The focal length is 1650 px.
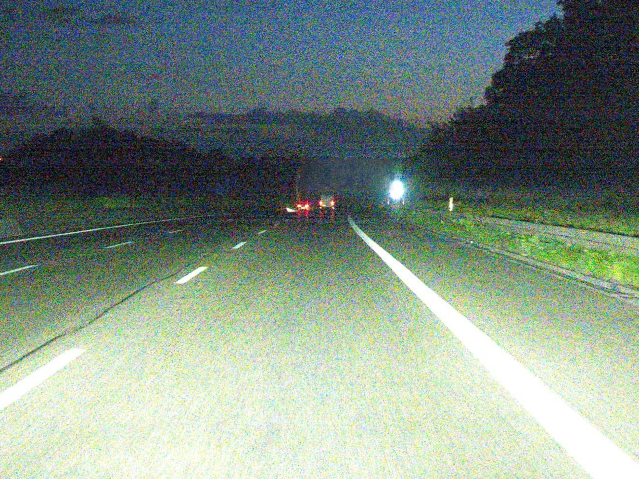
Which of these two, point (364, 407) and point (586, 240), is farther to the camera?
point (586, 240)

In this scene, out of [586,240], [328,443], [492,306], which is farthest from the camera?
[586,240]

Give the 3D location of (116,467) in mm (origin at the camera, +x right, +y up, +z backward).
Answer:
(-1147, -1278, -9332)

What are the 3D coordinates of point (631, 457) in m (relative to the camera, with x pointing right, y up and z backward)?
(1.83, -1.27, -9.71)

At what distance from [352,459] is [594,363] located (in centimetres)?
574

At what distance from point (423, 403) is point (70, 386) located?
115 inches

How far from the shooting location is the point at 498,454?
9801mm

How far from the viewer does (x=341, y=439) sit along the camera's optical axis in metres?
10.3

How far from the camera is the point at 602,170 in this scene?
47.9 metres

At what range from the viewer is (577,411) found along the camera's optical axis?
11.7 meters

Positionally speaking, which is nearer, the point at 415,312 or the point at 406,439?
the point at 406,439

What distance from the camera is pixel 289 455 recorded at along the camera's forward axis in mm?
9765

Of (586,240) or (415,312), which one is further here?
(586,240)

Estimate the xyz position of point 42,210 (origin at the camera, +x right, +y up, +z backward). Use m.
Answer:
(-10.19, 1.05, -60.69)

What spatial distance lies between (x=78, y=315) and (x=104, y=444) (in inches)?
406

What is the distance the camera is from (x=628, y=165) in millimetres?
43576

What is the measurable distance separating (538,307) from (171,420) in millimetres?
11475

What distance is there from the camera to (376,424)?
11.0 metres

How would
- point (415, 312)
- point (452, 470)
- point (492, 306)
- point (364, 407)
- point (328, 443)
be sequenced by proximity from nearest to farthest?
1. point (452, 470)
2. point (328, 443)
3. point (364, 407)
4. point (415, 312)
5. point (492, 306)

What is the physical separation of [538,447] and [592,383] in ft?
11.2

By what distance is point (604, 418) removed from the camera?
11293 millimetres

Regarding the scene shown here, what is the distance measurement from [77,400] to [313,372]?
2.51 m

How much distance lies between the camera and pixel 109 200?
79.2m
